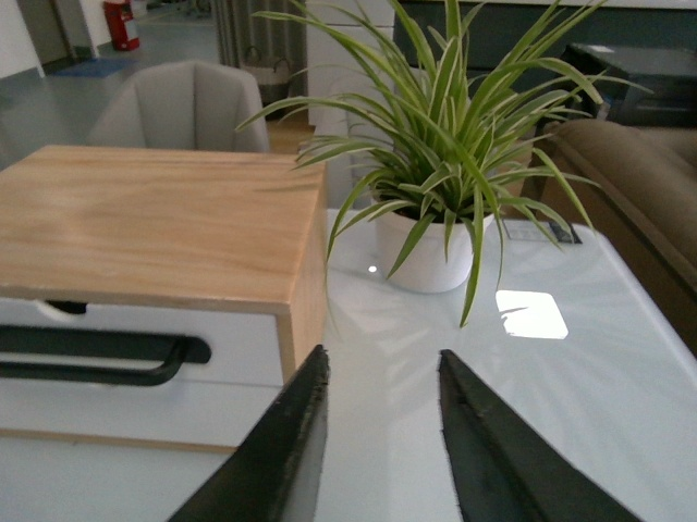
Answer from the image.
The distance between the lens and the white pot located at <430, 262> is 58.8 centimeters.
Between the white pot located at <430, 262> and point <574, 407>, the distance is 24.2 centimeters.
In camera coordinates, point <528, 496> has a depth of 6.0 centimeters.
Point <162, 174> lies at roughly 46.3 centimeters from the camera.
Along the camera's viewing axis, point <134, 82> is 106.5 centimeters out.
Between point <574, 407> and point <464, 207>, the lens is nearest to point <574, 407>.
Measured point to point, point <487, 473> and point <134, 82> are 123.9 centimeters apart.
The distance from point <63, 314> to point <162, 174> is 19.3 centimeters.
